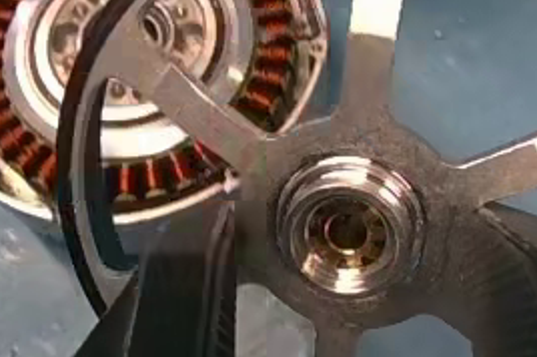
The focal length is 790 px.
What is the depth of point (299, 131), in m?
0.100
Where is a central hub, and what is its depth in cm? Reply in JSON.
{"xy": [349, 215], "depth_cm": 9.8}
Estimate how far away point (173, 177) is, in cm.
17.5
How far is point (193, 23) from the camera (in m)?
0.189
